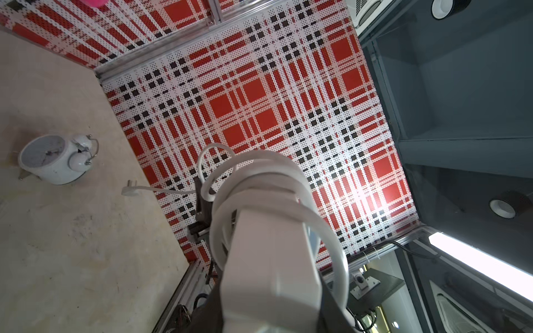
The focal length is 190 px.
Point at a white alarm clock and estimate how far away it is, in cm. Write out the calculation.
Location: (56, 157)
Edges: (58, 135), (58, 184)
Size in pixels = 184 - 135 = 49 px
Physical size ~ 8.6 cm
Distance = focal length * physical size / size in pixels = 190 * 8.6 / 49 = 33.3 cm
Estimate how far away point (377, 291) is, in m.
0.703
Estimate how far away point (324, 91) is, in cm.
74.5
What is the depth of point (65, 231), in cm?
36.1
